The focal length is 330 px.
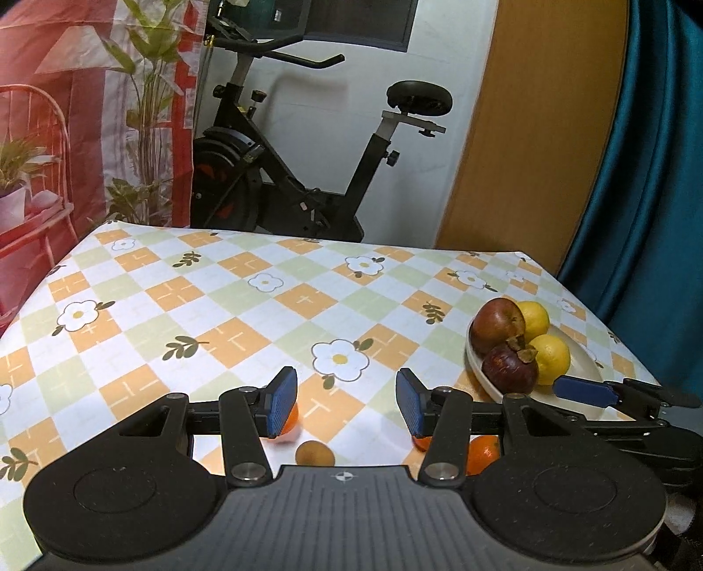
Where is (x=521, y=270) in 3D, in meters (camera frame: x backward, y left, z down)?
(-0.606, -0.358, -0.053)

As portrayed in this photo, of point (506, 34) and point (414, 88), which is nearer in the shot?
point (506, 34)

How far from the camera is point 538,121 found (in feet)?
1.77

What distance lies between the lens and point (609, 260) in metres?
0.58

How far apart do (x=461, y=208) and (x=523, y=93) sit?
309 millimetres

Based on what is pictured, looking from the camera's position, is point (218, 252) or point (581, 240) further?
point (581, 240)

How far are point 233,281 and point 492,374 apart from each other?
31.2 centimetres

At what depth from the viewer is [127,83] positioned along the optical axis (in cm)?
61.4

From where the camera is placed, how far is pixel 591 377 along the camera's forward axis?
31.9 cm

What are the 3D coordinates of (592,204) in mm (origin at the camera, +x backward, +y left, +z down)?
(-577, -560, -211)

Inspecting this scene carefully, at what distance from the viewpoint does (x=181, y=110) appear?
0.87 m

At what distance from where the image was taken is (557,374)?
28.8cm

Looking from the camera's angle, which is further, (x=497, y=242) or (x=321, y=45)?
(x=321, y=45)

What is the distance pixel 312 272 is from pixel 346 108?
1.03 metres

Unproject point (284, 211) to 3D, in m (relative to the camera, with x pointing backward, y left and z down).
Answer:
(-1.164, 0.228, -0.309)

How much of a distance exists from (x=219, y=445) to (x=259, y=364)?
9.4cm

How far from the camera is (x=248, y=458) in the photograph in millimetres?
66

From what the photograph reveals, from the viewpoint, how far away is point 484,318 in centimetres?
33.3

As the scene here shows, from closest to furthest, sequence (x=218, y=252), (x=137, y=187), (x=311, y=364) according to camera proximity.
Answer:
(x=311, y=364)
(x=218, y=252)
(x=137, y=187)

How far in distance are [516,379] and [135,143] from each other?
106.2 cm

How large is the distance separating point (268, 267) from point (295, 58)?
3.526ft

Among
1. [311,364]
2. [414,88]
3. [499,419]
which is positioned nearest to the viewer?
[499,419]

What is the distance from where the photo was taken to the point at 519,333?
0.32 metres
